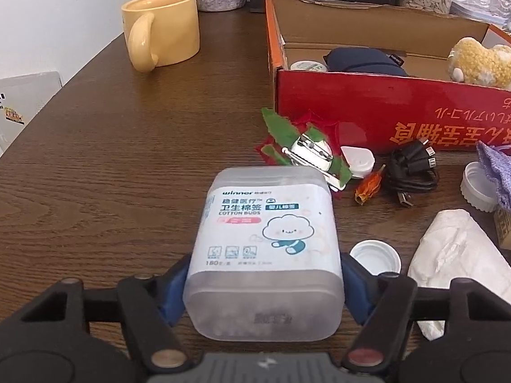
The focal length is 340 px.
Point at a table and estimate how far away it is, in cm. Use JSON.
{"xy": [90, 147], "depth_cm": 26.5}
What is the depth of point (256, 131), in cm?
27.7
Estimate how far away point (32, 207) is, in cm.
21.2
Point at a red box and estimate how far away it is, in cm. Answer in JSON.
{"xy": [428, 111], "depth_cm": 22.1}
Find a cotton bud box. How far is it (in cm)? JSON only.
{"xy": [266, 237], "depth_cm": 13.0}
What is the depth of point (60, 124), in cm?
29.5
